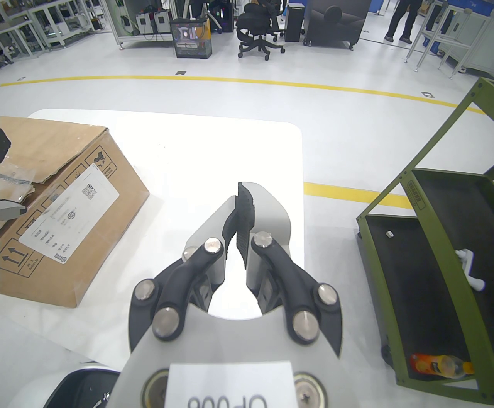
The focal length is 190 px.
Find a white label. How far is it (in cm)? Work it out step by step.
Position in the image: (66, 221)
Edges: (39, 252), (108, 180)
Size in the image = √((108 - 39)² + (252 - 180)²) = 100 px
Physical size ≈ 13.1 cm
Distance = focal length · physical size / size in the image = 190 · 13.1 / 100 = 24.9 cm
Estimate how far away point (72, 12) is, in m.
3.380
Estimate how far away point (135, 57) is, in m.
2.642
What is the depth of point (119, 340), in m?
0.254
